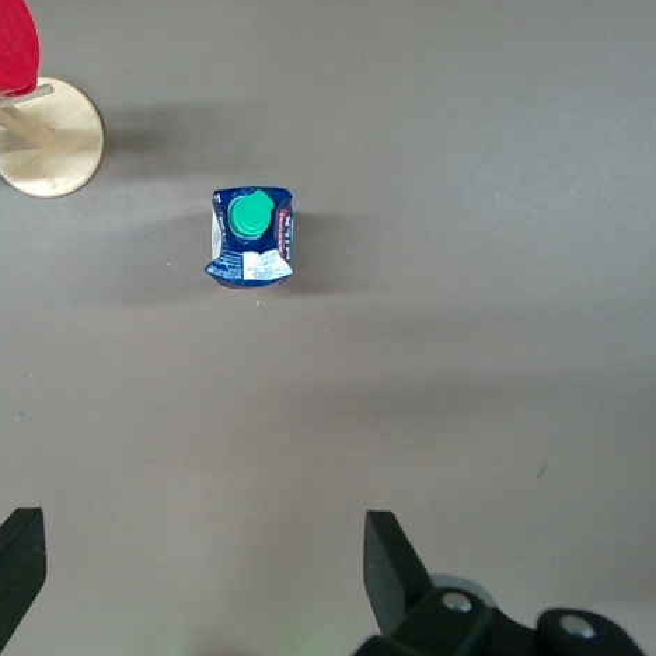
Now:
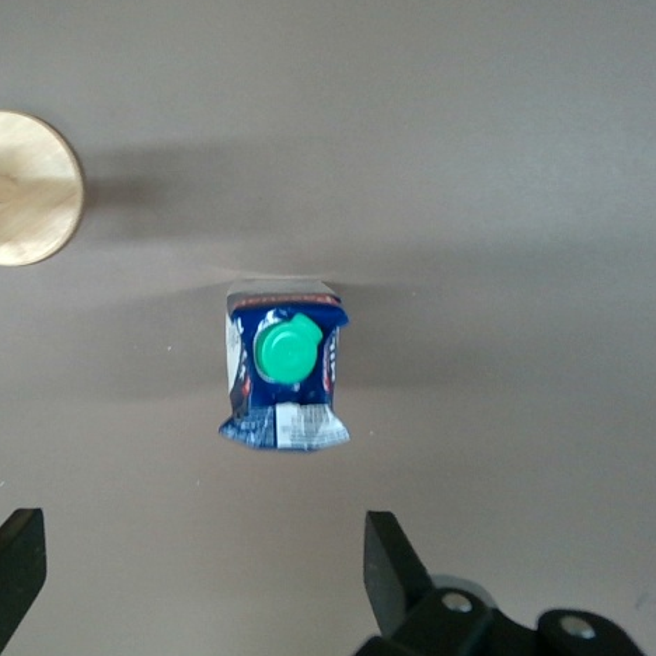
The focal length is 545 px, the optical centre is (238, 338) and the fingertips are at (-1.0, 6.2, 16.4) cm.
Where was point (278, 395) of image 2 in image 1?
[245, 246]
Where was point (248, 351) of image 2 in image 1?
[224, 215]
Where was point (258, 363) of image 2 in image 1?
[231, 223]
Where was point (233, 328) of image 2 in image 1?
[214, 201]
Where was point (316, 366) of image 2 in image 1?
[269, 225]
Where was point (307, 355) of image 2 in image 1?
[264, 217]
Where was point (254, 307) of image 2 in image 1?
[229, 189]
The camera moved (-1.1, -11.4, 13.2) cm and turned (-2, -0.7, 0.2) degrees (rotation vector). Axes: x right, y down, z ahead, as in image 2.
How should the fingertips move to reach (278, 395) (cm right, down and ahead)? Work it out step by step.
In image 1: (245, 246)
Lens distortion: small
Without the rotation = (245, 246) rotated by (2, 0.7, -0.2) degrees = (251, 226)
Disparity in y = 226 - 395 = -169 px
Pixels from centre = 226 - 338 = -112 px
Depth = (focal length · move down - pixels from centre · move ahead) / disparity = (545 · (-11.4) - (-112) · 13.2) / (-169) = (-6213 - (-1478.4)) / (-169) = -4734.6 / (-169) = 28.0 cm
Right of the camera = (x - centre x) · depth / focal length = (278 - 238) · 28.0 / 545 = 2.1 cm
Down from the camera = (y - centre y) · depth / focal length = (395 - 338) · 28.0 / 545 = 2.9 cm
From the fingertips = (right, down, depth) - fingertips = (2.1, 2.9, 28.0) - (-1.0, 6.2, 16.4) = (3.1, -3.3, 11.6) cm
Between the fingers? no
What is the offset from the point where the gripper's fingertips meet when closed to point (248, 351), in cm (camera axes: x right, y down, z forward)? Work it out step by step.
In image 1: (224, 215)
Lens distortion: small
Without the rotation = (224, 215) rotated by (2, 0.7, -0.2) degrees = (230, 195)
Disparity in y = 195 - 351 = -156 px
Pixels from centre = 195 - 338 = -143 px
Depth = (focal length · move down - pixels from centre · move ahead) / disparity = (545 · (-11.4) - (-143) · 13.2) / (-156) = (-6213 - (-1887.6)) / (-156) = -4325.4 / (-156) = 27.7 cm
Right of the camera = (x - centre x) · depth / focal length = (248 - 238) · 27.7 / 545 = 0.5 cm
Down from the camera = (y - centre y) · depth / focal length = (351 - 338) · 27.7 / 545 = 0.7 cm
From the fingertips = (right, down, depth) - fingertips = (0.5, 0.7, 27.7) - (-1.0, 6.2, 16.4) = (1.5, -5.5, 11.3) cm
Between the fingers? no
